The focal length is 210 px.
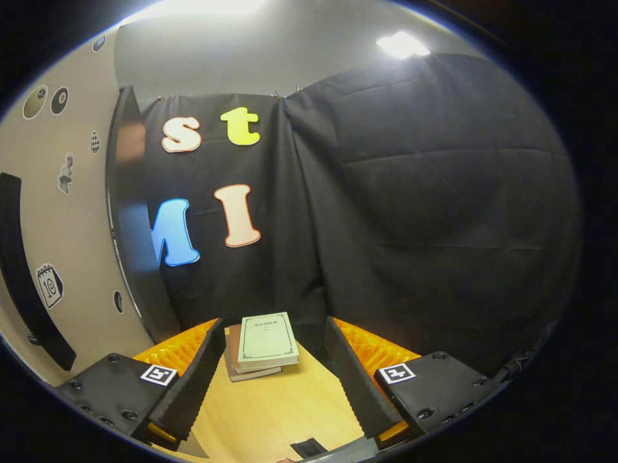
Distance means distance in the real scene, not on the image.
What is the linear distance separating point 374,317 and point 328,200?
572 mm

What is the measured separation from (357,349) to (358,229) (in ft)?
2.304

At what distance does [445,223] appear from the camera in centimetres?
57.7

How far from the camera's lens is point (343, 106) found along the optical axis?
70.9 centimetres

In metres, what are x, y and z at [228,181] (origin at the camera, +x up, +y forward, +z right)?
(0.232, 0.758, -0.317)

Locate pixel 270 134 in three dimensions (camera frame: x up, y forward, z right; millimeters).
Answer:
(527, 860, -162)

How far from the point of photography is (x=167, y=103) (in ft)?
1.997

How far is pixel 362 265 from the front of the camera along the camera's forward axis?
77.5cm

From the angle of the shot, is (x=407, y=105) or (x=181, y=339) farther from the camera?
(x=407, y=105)

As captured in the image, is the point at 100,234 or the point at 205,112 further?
the point at 205,112

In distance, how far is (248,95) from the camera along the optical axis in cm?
82.2

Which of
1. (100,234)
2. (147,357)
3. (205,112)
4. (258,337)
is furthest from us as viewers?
(205,112)

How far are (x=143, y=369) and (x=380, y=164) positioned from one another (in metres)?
0.772

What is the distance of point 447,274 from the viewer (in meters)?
0.592

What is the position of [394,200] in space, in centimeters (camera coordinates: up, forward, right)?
(12.0, 65.5, 29.6)

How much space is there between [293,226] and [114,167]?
0.692m

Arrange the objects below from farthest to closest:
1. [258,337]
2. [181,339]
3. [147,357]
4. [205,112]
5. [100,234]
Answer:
[205,112]
[258,337]
[100,234]
[181,339]
[147,357]

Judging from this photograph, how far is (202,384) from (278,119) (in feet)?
3.557

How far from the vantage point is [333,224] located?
0.808 m

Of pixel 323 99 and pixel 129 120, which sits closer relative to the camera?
pixel 129 120

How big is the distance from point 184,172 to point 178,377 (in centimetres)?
81.2

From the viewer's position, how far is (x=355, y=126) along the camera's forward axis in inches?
27.23

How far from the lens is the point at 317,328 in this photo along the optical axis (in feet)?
2.792
